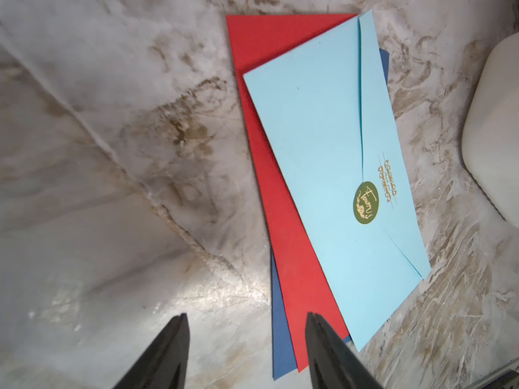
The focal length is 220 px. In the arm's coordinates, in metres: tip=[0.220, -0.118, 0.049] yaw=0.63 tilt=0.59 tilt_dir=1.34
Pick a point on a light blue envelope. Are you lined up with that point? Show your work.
Light blue envelope: at (317, 91)
Going straight down, the gripper lands at: (218, 285)
Gap right in the image: about 0.071 m
Gap up in the image: about 0.114 m
Image right, in the arm's axes = (cos(yaw), sin(yaw)) = (cos(0.63), sin(0.63)) = (0.808, 0.589)
Image up, in the arm's axes = (-sin(yaw), cos(yaw)) = (-0.589, 0.808)
Move = gap right * image right + gap up * image up = 0.071 * (0.808, 0.589) + 0.114 * (-0.589, 0.808) = (-0.010, 0.134) m
Goal = tip + move = (0.220, -0.118) + (-0.010, 0.134) = (0.210, 0.016) m
Distance to move = sqrt((-0.010)^2 + 0.134^2) = 0.134 m
Lined up (within 0.02 m)? 0.134 >= 0.02, so no
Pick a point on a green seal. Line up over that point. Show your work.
Green seal: at (367, 197)
Going straight down, the gripper lands at: (218, 285)
Gap right in the image: about 0.126 m
Gap up in the image: about 0.044 m
Image right, in the arm's axes = (cos(yaw), sin(yaw)) = (cos(0.63), sin(0.63)) = (0.808, 0.589)
Image up, in the arm's axes = (-sin(yaw), cos(yaw)) = (-0.589, 0.808)
Move = gap right * image right + gap up * image up = 0.126 * (0.808, 0.589) + 0.044 * (-0.589, 0.808) = (0.076, 0.110) m
Goal = tip + move = (0.220, -0.118) + (0.076, 0.110) = (0.296, -0.008) m
Distance to move = sqrt(0.076^2 + 0.110^2) = 0.134 m
Lined up already (within 0.02 m)? 0.134 >= 0.02, so no
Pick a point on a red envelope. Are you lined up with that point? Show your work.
Red envelope: at (263, 35)
Going straight down, the gripper lands at: (218, 285)
Gap right in the image: about 0.027 m
Gap up in the image: about 0.136 m
Image right, in the arm's axes = (cos(yaw), sin(yaw)) = (cos(0.63), sin(0.63)) = (0.808, 0.589)
Image up, in the arm's axes = (-sin(yaw), cos(yaw)) = (-0.589, 0.808)
Move = gap right * image right + gap up * image up = 0.027 * (0.808, 0.589) + 0.136 * (-0.589, 0.808) = (-0.058, 0.126) m
Goal = tip + move = (0.220, -0.118) + (-0.058, 0.126) = (0.162, 0.008) m
Distance to move = sqrt((-0.058)^2 + 0.126^2) = 0.139 m
Lined up (within 0.02 m)? 0.139 >= 0.02, so no
